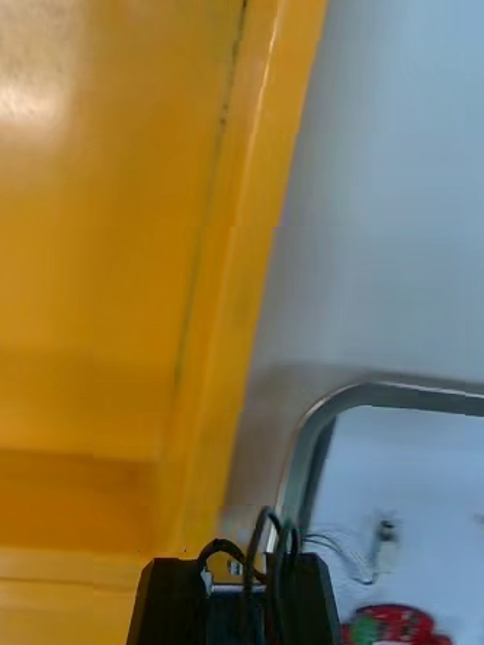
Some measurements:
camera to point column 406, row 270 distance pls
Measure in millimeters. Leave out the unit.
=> 283
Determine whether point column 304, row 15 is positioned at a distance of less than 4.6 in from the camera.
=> No
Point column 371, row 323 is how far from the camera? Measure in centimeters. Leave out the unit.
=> 28.9
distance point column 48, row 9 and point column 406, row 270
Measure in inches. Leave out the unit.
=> 7.8
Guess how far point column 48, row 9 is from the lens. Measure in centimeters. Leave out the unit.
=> 23.1
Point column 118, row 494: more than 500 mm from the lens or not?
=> No
